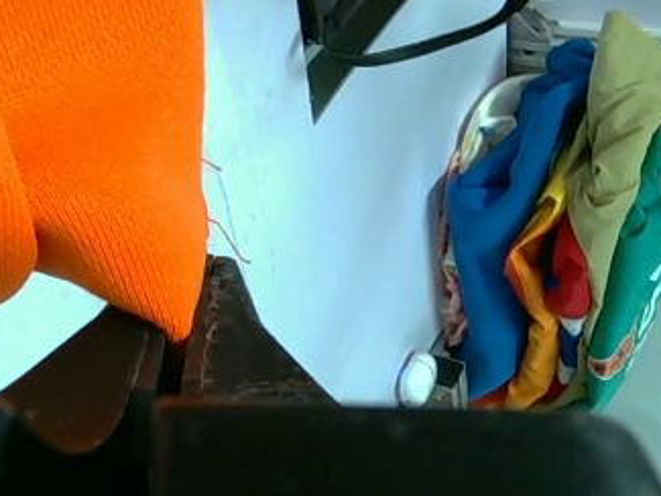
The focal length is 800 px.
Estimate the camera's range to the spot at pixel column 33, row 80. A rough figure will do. 0.09 meters
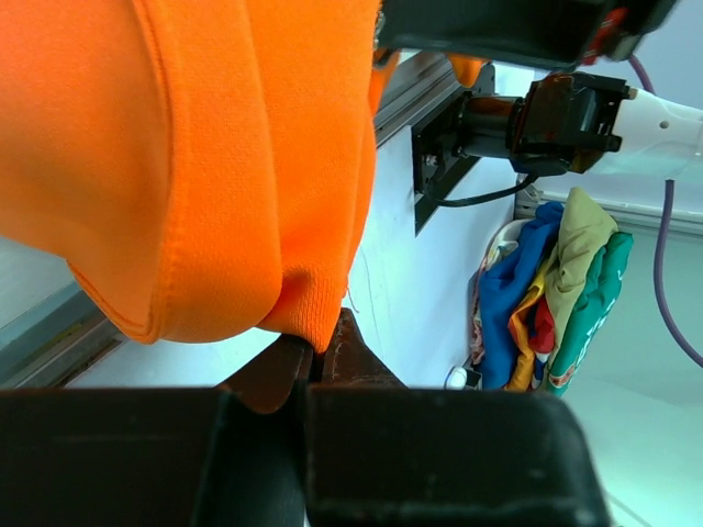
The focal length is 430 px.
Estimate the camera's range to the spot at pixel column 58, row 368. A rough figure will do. 0.19 meters
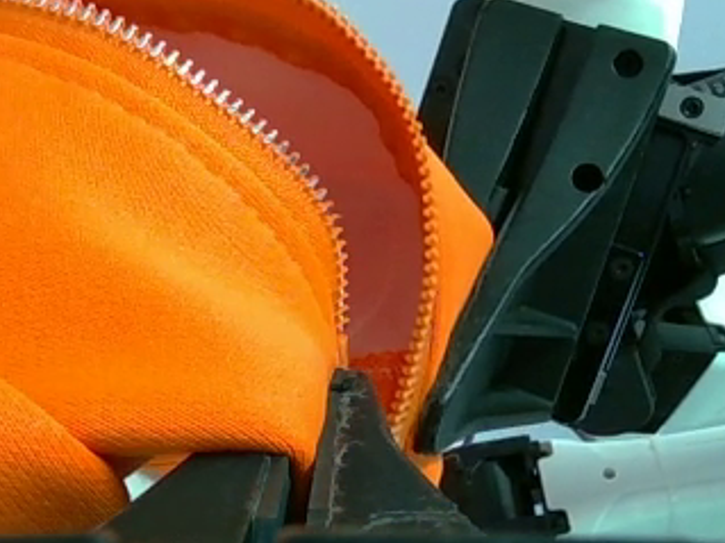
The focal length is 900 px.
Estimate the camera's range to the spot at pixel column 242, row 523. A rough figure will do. 0.08 meters
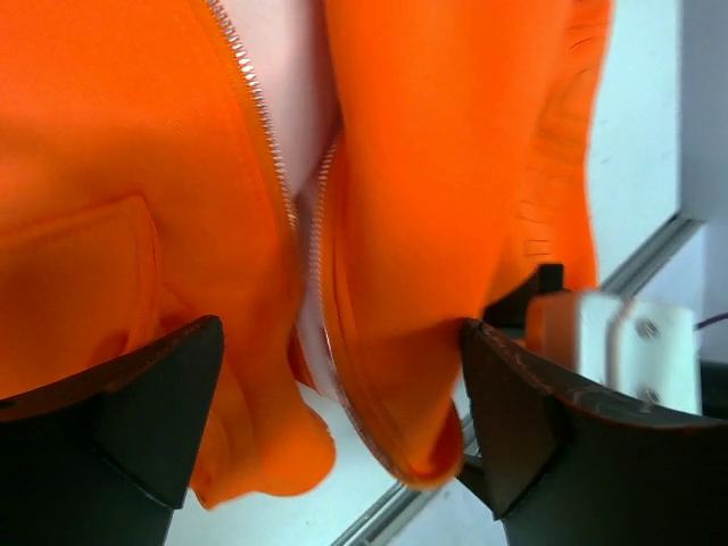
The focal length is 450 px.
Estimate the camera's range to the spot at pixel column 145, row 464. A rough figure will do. 0.10 meters
